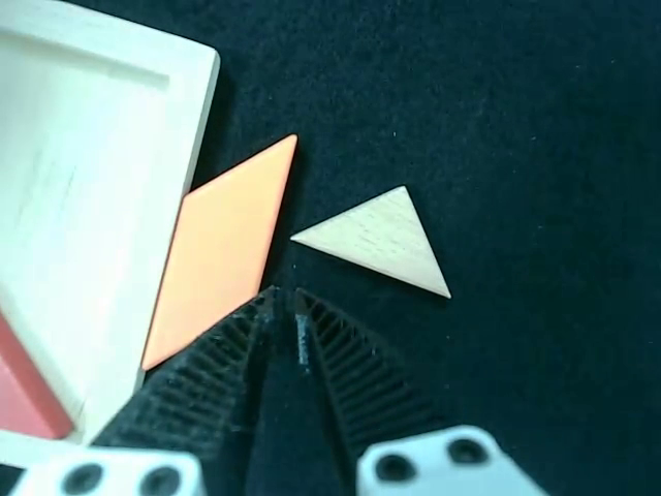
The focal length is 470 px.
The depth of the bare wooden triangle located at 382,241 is 13.1 cm.
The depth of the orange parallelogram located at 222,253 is 12.7 cm.
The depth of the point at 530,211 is 14.2 cm.
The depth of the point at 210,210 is 12.6 cm.
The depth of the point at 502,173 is 14.1 cm.
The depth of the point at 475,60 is 13.8 cm.
